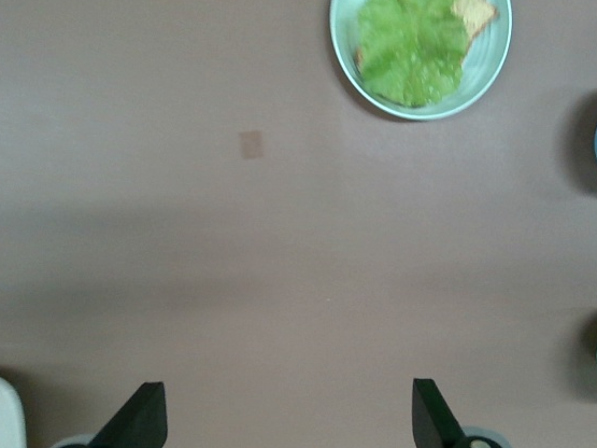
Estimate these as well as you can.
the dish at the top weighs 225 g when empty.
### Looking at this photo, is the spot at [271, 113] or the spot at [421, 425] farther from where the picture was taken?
the spot at [271, 113]

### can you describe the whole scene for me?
a plain greyish-brown surface fills most of the view, with a pale green dish holding lettuce and what looks like bread near the top. two dark gripper fingers poke in from the bottom edge. there's a bit of something white in the bottom left corner, and shadows along the right side.

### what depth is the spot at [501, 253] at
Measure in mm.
approx. 504 mm

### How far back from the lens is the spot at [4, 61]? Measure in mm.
approx. 443 mm

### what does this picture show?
it's a view from above of a mostly bare greyish-brown surface, with a pale green dish of lettuce and bread at the top and two dark gripper fingers at the bottom.

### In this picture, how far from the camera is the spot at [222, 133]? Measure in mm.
approx. 465 mm

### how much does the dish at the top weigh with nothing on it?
225 g

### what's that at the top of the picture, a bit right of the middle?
it's a pale green dish with lettuce and a piece of bread on it.

